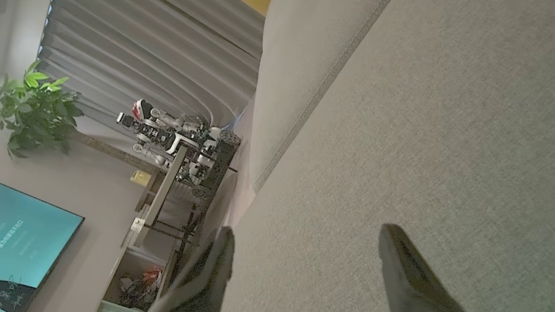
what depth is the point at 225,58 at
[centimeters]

Around 381.1 centimeters.

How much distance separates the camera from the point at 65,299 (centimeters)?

Maybe 243.7 centimeters.

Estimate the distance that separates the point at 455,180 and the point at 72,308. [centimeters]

I'd say 283.4 centimeters.

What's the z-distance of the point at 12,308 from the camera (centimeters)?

Maybe 219.3 centimeters.

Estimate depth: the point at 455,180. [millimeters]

Estimated at 194 millimeters.

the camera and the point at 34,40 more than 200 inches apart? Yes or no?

no

